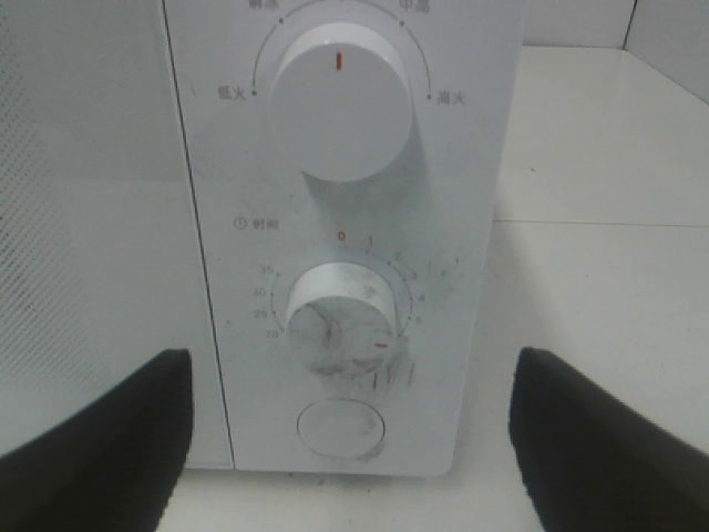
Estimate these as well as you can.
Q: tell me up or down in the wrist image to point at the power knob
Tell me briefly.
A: Needs to go up.
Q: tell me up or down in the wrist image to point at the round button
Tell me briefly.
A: Needs to go down.
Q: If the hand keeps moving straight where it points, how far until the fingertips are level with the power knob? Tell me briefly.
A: Estimated 4.0 centimeters.
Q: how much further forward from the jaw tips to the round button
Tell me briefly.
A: 8.2 centimeters along the approach axis.
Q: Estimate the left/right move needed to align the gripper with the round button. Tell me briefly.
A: That's 0.3 centimeters to the left.
